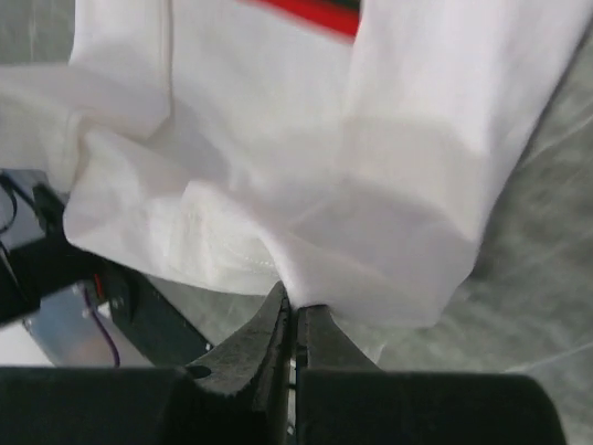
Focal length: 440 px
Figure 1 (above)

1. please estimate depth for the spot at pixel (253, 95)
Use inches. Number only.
9.3
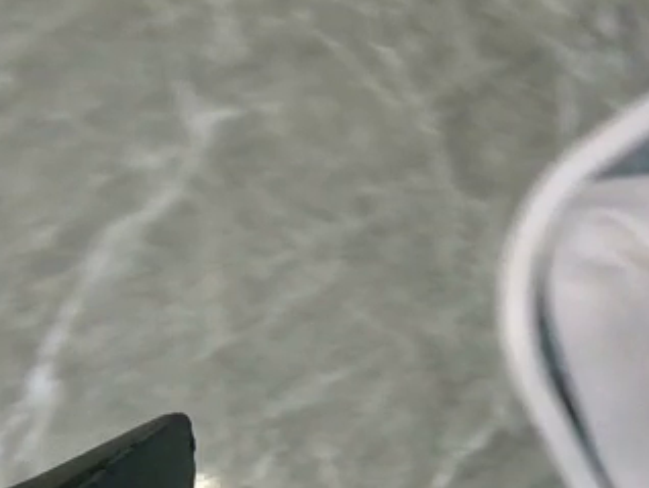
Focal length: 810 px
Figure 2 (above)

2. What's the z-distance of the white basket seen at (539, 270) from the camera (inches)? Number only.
10.7
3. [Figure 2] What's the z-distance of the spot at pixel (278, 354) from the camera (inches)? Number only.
14.1
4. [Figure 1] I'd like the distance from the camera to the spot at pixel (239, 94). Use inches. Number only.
9.6
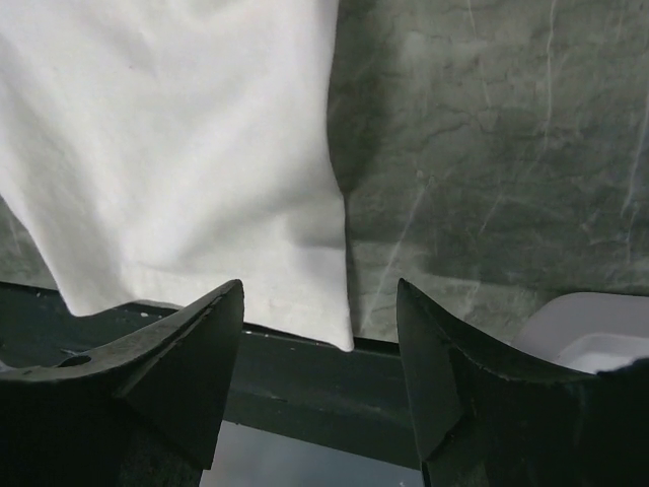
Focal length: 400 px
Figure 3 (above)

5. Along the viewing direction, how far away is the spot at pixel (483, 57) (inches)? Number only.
4.2
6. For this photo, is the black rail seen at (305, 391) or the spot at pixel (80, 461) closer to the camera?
spot at pixel (80, 461)
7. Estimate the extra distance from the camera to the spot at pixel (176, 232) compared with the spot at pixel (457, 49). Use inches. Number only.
3.4
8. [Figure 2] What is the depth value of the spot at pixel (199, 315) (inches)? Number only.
14.4
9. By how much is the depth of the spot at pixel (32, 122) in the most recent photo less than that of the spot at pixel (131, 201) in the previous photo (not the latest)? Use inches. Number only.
8.0
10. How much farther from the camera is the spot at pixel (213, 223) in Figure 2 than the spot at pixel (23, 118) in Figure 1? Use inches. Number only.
5.2
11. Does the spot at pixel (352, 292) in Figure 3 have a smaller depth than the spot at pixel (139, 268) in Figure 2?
yes
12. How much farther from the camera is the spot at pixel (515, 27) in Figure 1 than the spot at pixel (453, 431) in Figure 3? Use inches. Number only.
2.5
